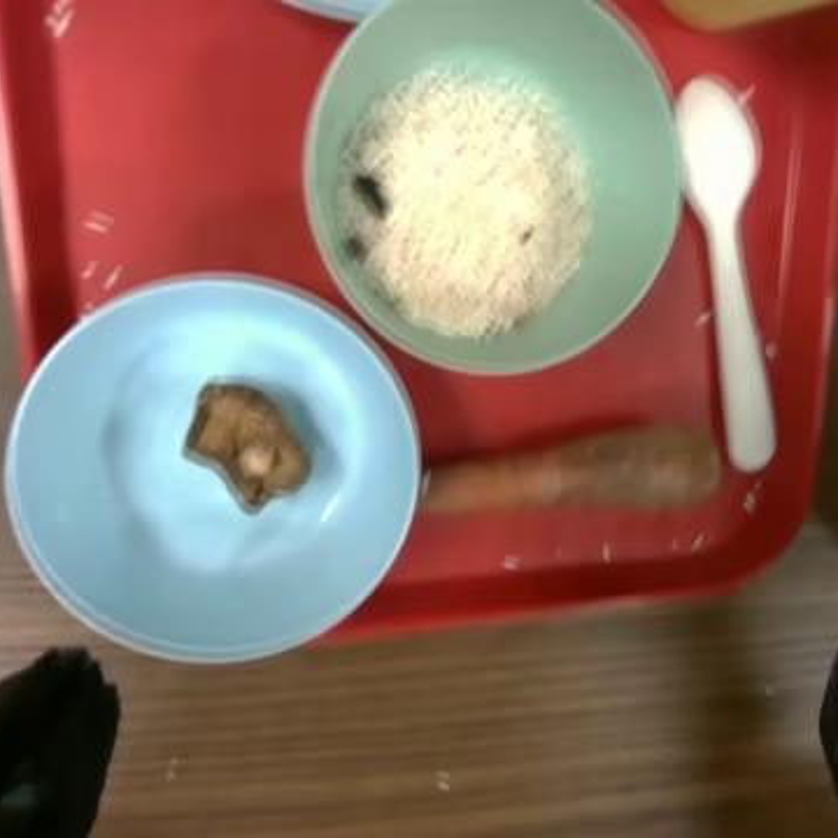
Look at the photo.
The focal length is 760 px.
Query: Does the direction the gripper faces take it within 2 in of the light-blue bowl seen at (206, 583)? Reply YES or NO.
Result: NO
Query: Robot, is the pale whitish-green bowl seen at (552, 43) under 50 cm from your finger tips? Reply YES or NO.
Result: YES
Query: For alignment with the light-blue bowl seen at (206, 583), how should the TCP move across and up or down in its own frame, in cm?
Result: left: 9.0 cm, then down: 9.3 cm
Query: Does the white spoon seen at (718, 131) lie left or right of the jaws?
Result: right
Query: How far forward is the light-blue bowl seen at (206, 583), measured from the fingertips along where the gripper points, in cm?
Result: 13.8 cm
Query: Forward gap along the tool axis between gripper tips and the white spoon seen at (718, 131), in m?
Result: 0.235 m
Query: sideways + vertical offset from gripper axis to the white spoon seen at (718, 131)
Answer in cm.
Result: right: 9.5 cm, then up: 4.6 cm
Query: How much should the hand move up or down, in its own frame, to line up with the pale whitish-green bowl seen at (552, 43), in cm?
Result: up: 7.5 cm
